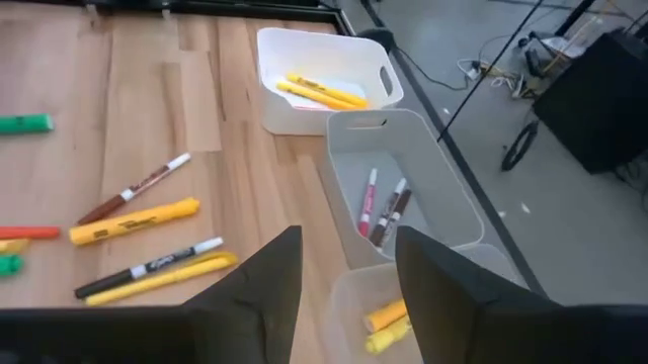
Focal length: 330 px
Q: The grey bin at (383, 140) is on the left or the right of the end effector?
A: right
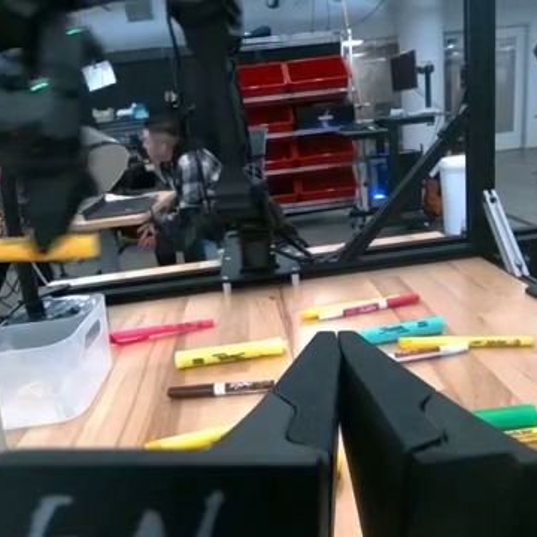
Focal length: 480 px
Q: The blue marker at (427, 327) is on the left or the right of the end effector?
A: right
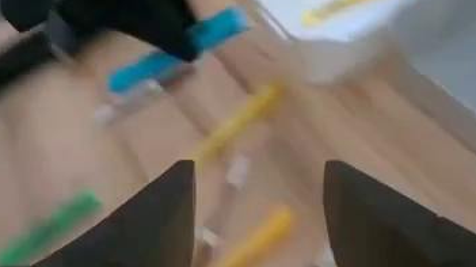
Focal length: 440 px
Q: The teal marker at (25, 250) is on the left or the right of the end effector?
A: left
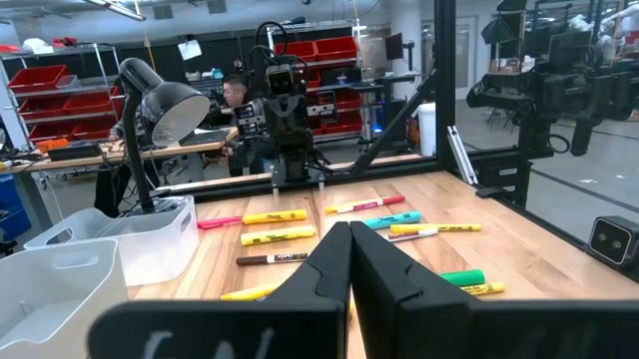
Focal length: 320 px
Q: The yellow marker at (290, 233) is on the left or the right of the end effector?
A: left
